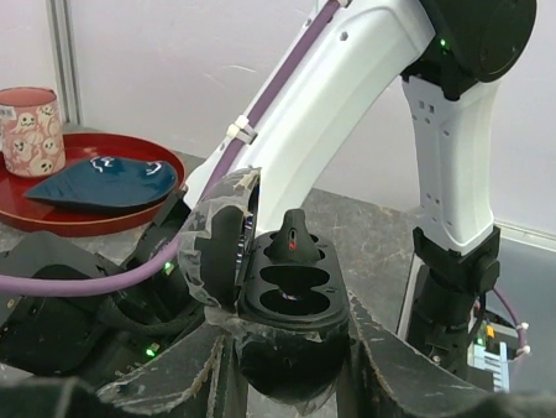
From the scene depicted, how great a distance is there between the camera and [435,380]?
76mm

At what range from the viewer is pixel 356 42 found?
0.277 m

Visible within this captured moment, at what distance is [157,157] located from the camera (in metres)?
0.861

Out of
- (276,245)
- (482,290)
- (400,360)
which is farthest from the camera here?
(482,290)

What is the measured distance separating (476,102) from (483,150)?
0.203ft

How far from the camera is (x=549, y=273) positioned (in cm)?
70.1

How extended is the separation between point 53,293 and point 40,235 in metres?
0.052

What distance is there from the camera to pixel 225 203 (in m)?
0.116

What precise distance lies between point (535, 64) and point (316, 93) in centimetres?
56.0

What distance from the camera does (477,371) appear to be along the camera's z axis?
51.5cm

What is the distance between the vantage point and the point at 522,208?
78.9 cm

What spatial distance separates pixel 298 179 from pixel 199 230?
7.29 inches

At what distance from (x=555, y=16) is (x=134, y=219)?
64.6cm

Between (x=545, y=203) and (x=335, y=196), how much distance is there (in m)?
0.346

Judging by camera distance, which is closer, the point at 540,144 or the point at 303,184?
the point at 303,184

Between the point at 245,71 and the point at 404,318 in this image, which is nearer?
the point at 404,318

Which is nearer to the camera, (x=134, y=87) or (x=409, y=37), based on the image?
(x=409, y=37)

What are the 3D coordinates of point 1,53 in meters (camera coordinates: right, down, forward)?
(-0.464, -0.260, 0.844)

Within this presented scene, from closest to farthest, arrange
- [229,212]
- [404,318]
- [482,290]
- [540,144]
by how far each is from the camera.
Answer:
[229,212]
[482,290]
[404,318]
[540,144]

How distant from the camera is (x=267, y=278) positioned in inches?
5.09

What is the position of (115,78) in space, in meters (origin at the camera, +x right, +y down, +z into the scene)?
(-0.310, -0.248, 0.953)

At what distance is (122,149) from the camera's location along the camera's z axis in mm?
879

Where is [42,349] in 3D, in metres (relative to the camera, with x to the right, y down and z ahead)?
(-0.123, 0.073, 0.253)
